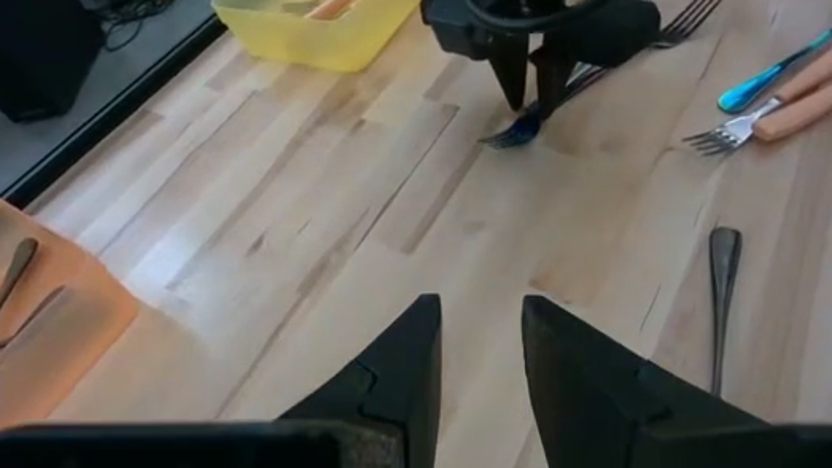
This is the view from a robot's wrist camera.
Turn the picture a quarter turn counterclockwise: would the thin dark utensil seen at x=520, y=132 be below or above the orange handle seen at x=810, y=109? below
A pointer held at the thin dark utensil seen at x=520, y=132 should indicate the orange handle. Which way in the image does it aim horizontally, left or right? right
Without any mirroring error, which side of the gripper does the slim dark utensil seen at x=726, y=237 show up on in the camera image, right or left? right
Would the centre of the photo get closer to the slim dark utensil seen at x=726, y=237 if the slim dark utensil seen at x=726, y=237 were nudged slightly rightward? no
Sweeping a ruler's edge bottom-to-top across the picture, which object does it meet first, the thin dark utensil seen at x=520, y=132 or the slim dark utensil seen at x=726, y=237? the slim dark utensil
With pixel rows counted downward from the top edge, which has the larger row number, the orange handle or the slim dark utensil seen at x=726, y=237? the slim dark utensil
